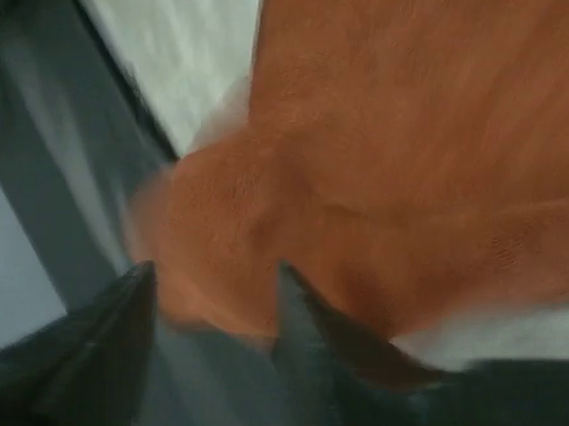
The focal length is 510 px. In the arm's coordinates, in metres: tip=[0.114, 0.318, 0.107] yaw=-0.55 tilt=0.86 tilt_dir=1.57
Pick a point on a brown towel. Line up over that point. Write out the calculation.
Brown towel: pixel (433, 154)
Going straight down, the gripper lands at: (324, 226)
Error right in the picture ≈ 0.041 m
Error up in the picture ≈ 0.031 m
Picture right, in the arm's axes = (cos(yaw), sin(yaw)) = (cos(-0.55), sin(-0.55)) = (0.853, -0.523)
Picture up, in the arm's axes = (-sin(yaw), cos(yaw)) = (0.523, 0.853)
Move = error right · picture right + error up · picture up = 0.041 · (0.853, -0.523) + 0.031 · (0.523, 0.853) = (0.051, 0.005) m
Target = tip + move = (0.114, 0.318) + (0.051, 0.005) = (0.165, 0.323) m
Length of the move = √(0.051² + 0.005²) = 0.051 m
Lined up before the move (within 0.02 m)? 0.051 ≥ 0.02, so no
